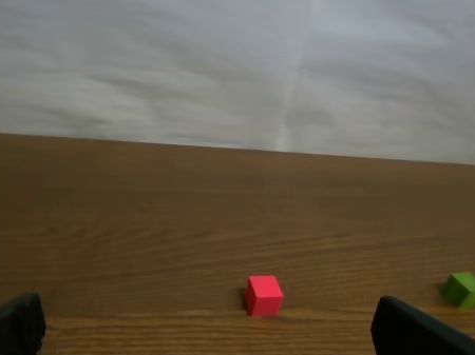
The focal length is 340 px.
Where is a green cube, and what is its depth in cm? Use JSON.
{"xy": [466, 290], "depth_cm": 35.6}
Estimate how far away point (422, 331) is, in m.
0.07
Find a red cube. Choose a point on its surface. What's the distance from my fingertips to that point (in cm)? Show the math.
Where the fingertips would meet: at (204, 316), depth: about 9.6 cm
Red cube: at (264, 291), depth: about 31.4 cm
Ahead = object depth - fingertip depth = 31.4 - 9.6 = 21.8 cm
Right of the fingertips: about 5.6 cm
Down from the fingertips: about 5.7 cm
Distance = sqrt(ahead^2 + right^2 + down^2) = sqrt(21.8^2 + 5.6^2 + 5.7^2) = 23.2 cm
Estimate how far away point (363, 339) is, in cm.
31.1
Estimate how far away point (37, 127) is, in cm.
60.0
